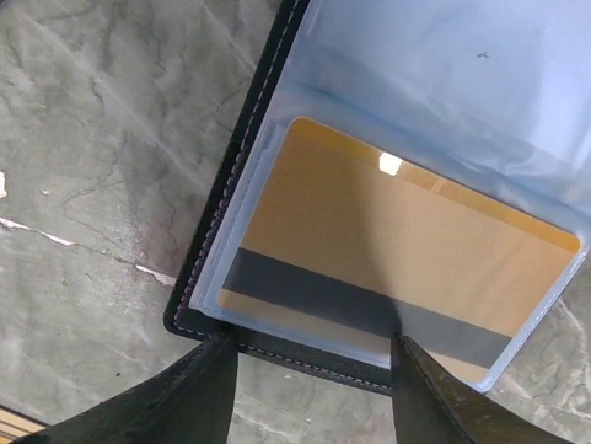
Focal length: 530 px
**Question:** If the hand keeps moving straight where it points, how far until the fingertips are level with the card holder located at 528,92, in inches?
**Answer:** Approximately 1.2 in.

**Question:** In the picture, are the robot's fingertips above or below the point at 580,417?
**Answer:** Above.

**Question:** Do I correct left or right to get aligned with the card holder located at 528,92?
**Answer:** Right.

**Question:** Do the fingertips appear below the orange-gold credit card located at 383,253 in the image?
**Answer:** Yes.

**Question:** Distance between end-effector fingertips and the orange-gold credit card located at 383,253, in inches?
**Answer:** Approximately 1.3 in.

